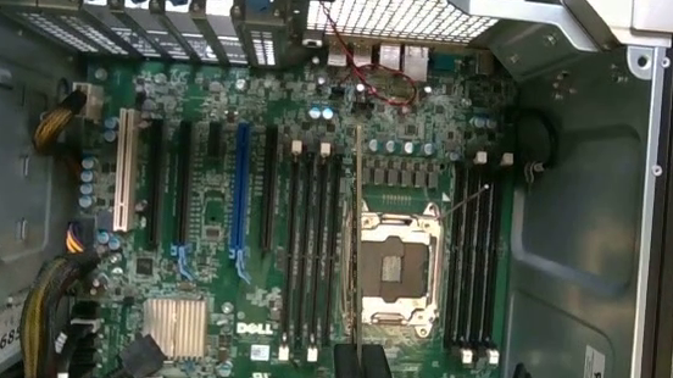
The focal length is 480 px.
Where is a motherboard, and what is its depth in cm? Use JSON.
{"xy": [235, 184], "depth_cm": 35.0}
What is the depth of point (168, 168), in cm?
35.3
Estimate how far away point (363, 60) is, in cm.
34.6
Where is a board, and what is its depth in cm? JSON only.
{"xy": [455, 121], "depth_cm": 36.8}
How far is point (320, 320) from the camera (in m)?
0.360
